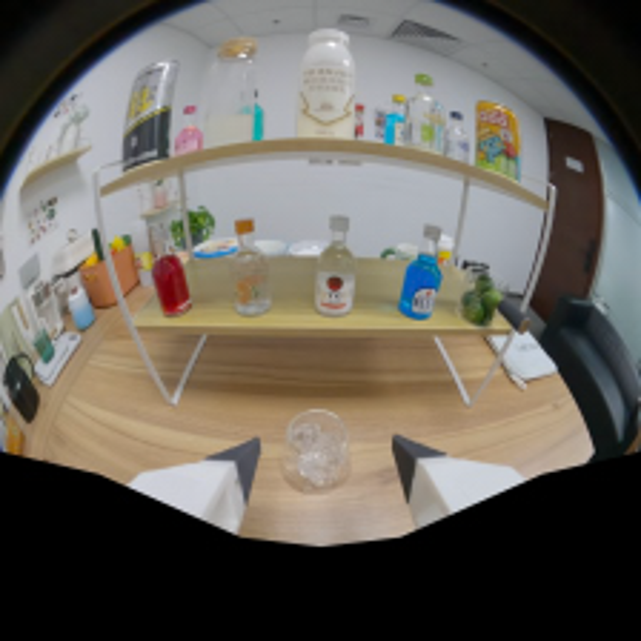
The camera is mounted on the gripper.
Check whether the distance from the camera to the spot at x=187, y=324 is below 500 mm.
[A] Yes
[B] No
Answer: A
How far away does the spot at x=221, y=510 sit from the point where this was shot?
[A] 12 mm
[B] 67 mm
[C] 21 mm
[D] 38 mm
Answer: B
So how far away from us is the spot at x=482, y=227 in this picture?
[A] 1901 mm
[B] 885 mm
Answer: A
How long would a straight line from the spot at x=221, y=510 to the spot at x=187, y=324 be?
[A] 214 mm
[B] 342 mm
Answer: A
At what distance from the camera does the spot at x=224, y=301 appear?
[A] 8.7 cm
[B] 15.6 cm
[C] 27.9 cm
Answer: C
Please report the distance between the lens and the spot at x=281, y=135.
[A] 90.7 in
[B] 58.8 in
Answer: B
